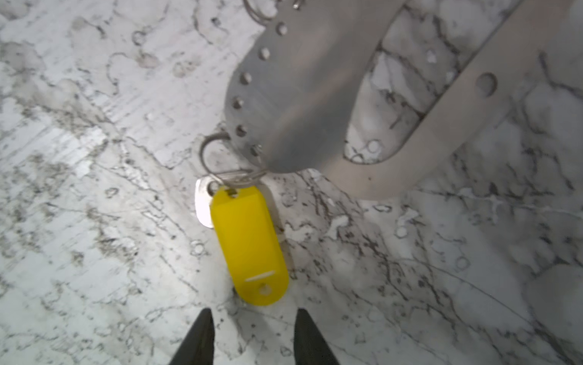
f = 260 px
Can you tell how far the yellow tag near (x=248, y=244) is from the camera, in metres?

0.097 metres from the camera.

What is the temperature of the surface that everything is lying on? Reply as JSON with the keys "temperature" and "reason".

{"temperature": null, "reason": "A photo can't show how warm or cold the surface is."}

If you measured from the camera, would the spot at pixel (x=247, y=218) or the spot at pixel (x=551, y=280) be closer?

The spot at pixel (x=247, y=218) is the nearer one.

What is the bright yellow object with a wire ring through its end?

A key tag

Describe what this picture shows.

A yellow tag on a wire ring lies on a white and grey marble-patterned surface beside a flat grey piece with a row of holes and a grey strap, with two dark gripper tips at the bottom edge.

